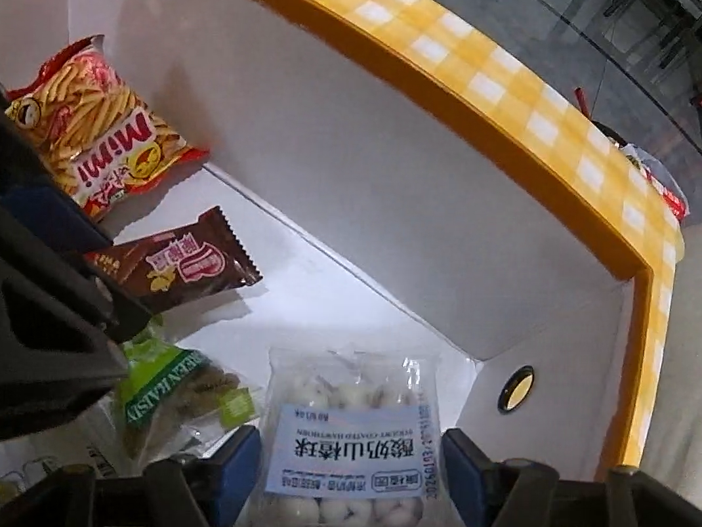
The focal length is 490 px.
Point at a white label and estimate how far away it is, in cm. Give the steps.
Pixel: (379, 453)
Edges: (272, 451), (434, 452)
Apparent size = √((434 − 272)² + (452 − 451)²) = 162 px
Actual size ≈ 4.5 cm
Depth = focal length × actual size / apparent size = 490 × 4.5 / 162 = 13.6 cm
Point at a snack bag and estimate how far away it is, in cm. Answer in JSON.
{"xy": [168, 269], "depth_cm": 16.1}
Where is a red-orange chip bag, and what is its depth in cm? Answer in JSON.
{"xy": [95, 132], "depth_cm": 17.6}
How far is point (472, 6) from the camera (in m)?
1.294
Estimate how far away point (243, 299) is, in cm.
21.8
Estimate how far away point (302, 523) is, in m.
0.128
